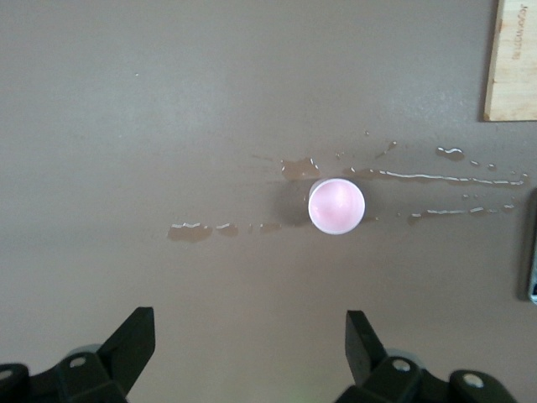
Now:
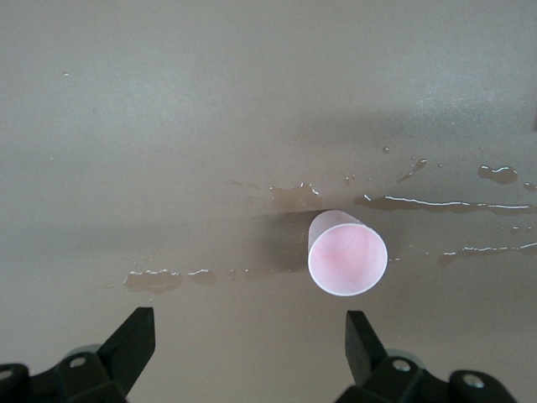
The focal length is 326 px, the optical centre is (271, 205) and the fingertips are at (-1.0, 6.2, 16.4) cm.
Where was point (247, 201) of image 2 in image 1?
[263, 170]
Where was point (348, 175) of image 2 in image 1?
[339, 152]
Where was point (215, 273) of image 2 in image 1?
[237, 227]
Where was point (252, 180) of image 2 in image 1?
[268, 154]
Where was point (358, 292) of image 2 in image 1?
[345, 232]
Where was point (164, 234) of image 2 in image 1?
[199, 195]
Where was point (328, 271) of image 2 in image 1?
[324, 220]
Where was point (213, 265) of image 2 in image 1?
[236, 220]
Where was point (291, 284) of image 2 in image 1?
[295, 236]
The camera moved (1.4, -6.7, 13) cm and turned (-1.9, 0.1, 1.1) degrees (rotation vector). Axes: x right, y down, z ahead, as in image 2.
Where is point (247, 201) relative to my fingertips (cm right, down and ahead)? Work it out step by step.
Match in image 1: (263, 170)
Lens distortion: small
With the camera's turn undone = (263, 170) rotated by (1.9, -0.1, -1.1) degrees = (262, 159)
Parallax in y = 159 - 201 = -42 px
Pixels from centre = 159 - 205 = -46 px
Depth = (focal length * move down - pixels from centre * move ahead) / parallax = (326 * (-6.7) - (-46) * 13) / (-42) = (-2184.2 - (-598)) / (-42) = -1586.2 / (-42) = 37.8 cm
Right of the camera = (x - centre x) * depth / focal length = (247 - 271) * 37.8 / 326 = -2.8 cm
Down from the camera = (y - centre y) * depth / focal length = (201 - 205) * 37.8 / 326 = -0.5 cm
Offset = (right, down, depth) - fingertips = (-2.8, -0.5, 37.8) - (-1.0, 6.2, 16.4) = (-1.8, -6.7, 21.4) cm
Would the fingertips close on that exact spot? no
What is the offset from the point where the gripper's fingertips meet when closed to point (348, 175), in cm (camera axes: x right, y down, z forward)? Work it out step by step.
Match in image 1: (339, 152)
Lens distortion: small
With the camera's turn undone = (339, 152) rotated by (1.9, -0.1, -1.1) degrees = (338, 140)
Parallax in y = 140 - 175 = -35 px
Pixels from centre = 140 - 205 = -65 px
Depth = (focal length * move down - pixels from centre * move ahead) / parallax = (326 * (-6.7) - (-65) * 13) / (-35) = (-2184.2 - (-845)) / (-35) = -1339.2 / (-35) = 38.3 cm
Right of the camera = (x - centre x) * depth / focal length = (348 - 271) * 38.3 / 326 = 9.0 cm
Down from the camera = (y - centre y) * depth / focal length = (175 - 205) * 38.3 / 326 = -3.5 cm
Offset = (right, down, depth) - fingertips = (9.0, -3.5, 38.3) - (-1.0, 6.2, 16.4) = (10.0, -9.7, 21.9) cm
Would the fingertips close on that exact spot? no
